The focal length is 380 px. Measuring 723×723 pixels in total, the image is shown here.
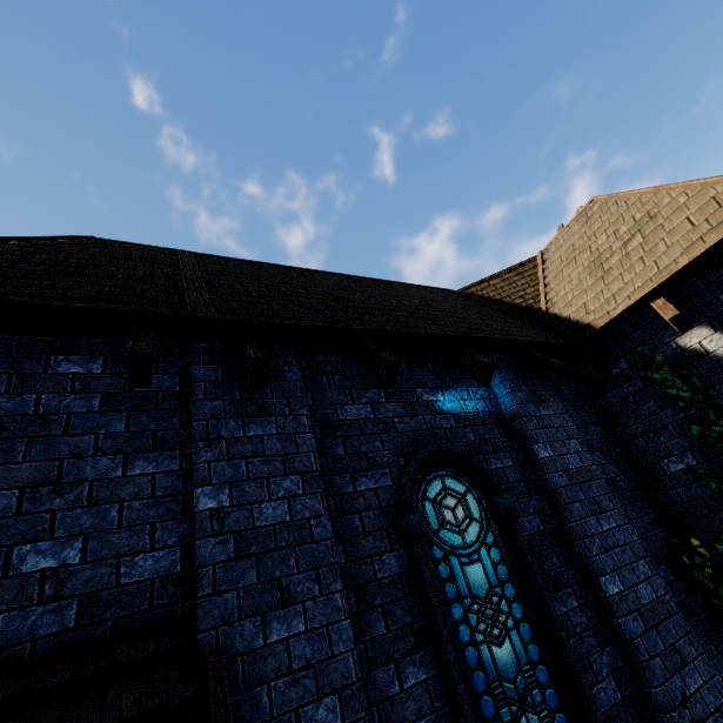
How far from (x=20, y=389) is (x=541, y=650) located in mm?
4995

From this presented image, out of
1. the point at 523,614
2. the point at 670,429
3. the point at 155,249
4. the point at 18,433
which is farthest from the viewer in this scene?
the point at 155,249

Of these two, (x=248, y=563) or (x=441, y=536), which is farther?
(x=441, y=536)

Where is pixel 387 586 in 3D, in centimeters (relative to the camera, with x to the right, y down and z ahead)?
(22, 193, 321)

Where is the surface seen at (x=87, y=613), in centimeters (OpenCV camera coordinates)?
(-173, 160, 240)

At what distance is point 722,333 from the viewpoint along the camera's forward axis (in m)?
4.69

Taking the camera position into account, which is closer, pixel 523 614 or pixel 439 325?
pixel 523 614

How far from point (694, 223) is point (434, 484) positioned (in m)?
4.82

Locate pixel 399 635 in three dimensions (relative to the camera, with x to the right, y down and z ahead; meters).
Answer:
(0.31, 2.23, 3.03)

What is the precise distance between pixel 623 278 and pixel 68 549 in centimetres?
711

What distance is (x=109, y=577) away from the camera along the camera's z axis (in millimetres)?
2533

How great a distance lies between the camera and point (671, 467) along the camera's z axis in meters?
5.12

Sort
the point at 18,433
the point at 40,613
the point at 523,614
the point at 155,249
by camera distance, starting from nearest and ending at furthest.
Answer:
the point at 40,613 → the point at 18,433 → the point at 523,614 → the point at 155,249

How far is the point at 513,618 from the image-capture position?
3510 mm

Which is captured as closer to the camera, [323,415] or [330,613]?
[330,613]

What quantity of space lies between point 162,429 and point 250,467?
832 mm

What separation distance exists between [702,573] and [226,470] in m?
5.62

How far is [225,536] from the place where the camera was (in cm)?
275

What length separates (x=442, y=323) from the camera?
5336 mm

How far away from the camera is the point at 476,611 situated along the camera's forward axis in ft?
11.2

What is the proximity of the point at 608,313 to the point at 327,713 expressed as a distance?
19.1 feet

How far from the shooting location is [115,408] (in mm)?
3156

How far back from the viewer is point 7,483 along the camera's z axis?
8.55 feet
